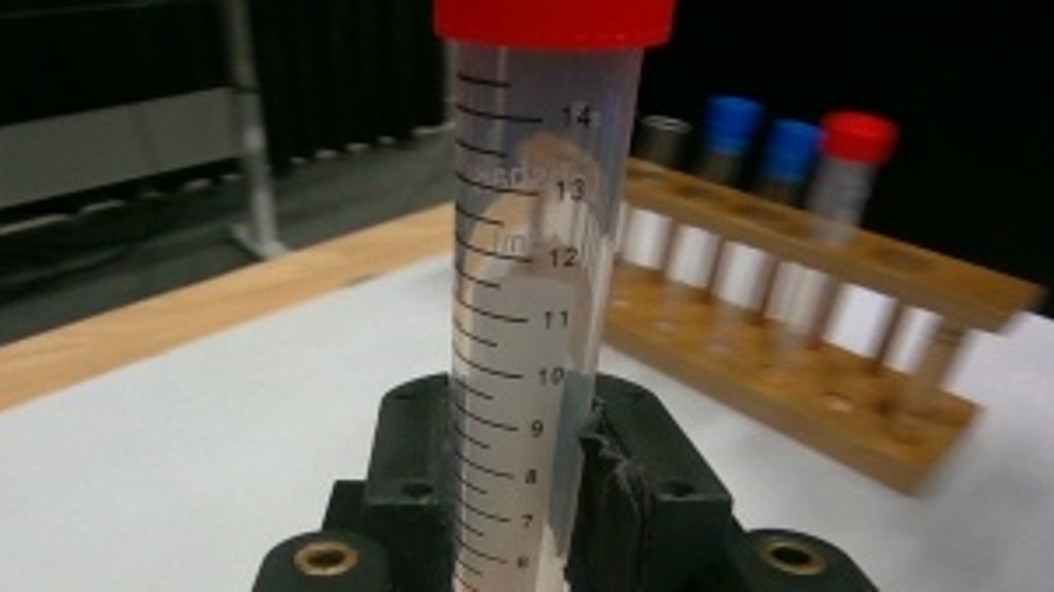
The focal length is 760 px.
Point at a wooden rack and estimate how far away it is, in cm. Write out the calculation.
Position in the image: (877, 415)
Edges: (771, 425), (831, 242)
Span in the image = sqrt((831 - 771)^2 + (425 - 242)^2) = 193 px
True span: about 8.6 cm
Distance = focal length * true span / span in the image = 760 * 8.6 / 193 = 33.9 cm
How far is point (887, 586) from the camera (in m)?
0.272
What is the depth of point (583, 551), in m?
0.090
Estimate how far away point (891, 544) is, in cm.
28.9
